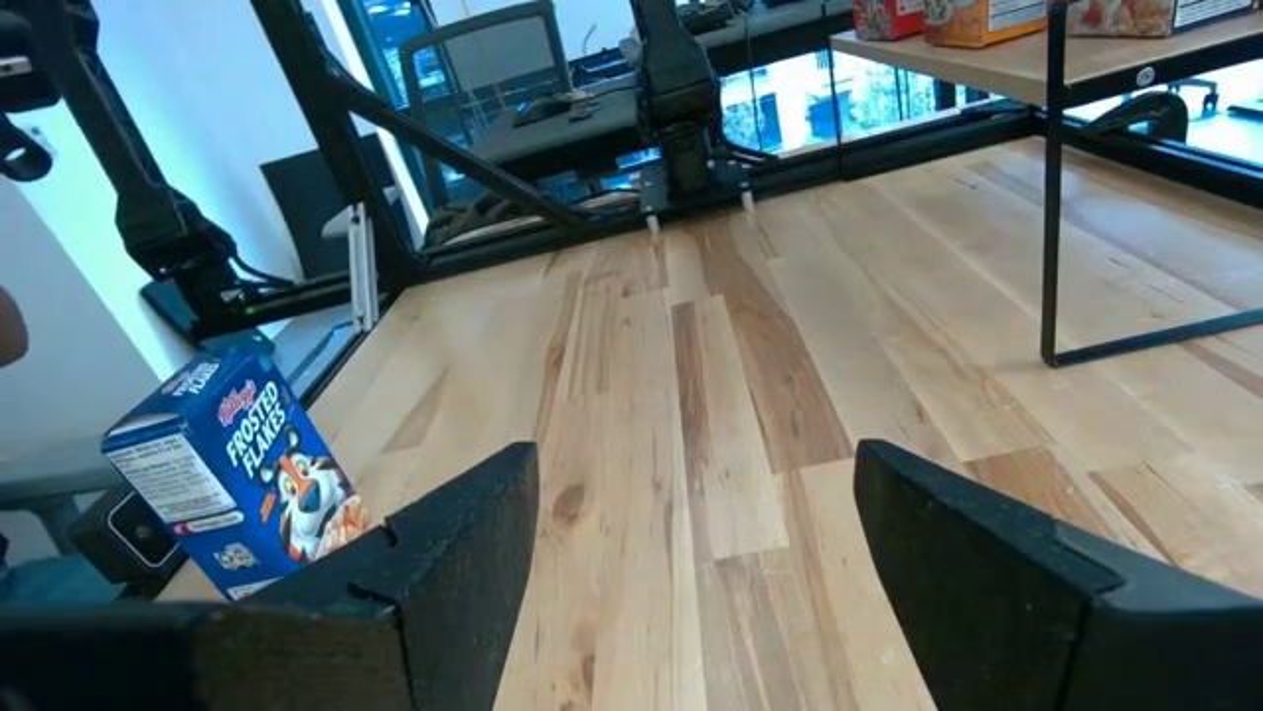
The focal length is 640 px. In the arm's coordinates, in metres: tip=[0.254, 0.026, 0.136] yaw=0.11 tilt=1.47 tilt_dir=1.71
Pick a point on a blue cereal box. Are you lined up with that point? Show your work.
Blue cereal box: pixel (218, 447)
Where the gripper would land, going straight down: below the picture
Offset right in the picture ≈ -0.219 m
Offset up in the picture ≈ 0.144 m
Picture right, in the arm's axes = (cos(yaw), sin(yaw)) = (cos(0.11), sin(0.11)) = (0.994, 0.110)
Picture up, in the arm's axes = (-sin(yaw), cos(yaw)) = (-0.110, 0.994)
Move = offset right × picture right + offset up × picture up = -0.219 × (0.994, 0.110) + 0.144 × (-0.110, 0.994) = (-0.234, 0.119) m
Target = tip + move = (0.254, 0.026) + (-0.234, 0.119) = (0.020, 0.145) m
Distance to move = √((-0.234)² + 0.119²) = 0.263 m
Lined up (within 0.02 m)? 0.263 ≥ 0.02, so no
